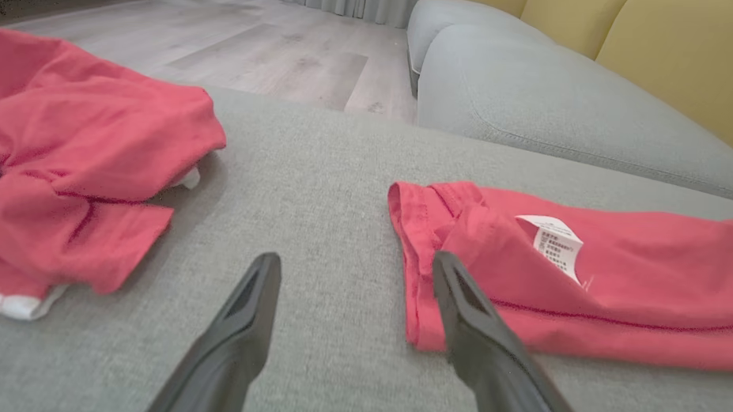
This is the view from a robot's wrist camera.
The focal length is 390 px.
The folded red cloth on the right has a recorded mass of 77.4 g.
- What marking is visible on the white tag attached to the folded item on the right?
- Small printed dark text
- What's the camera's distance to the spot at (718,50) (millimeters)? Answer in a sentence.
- Seen from the camera, the spot at (718,50) lies at a depth of 926mm.
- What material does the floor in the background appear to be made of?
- Wood or wood-look planks
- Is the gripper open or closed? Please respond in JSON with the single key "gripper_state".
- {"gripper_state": "open"}
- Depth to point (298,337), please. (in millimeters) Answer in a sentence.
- From the look of it, point (298,337) is 156mm from the camera.
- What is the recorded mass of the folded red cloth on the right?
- 77.4 g
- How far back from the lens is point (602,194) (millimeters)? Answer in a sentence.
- The camera sees point (602,194) at a depth of 323mm.
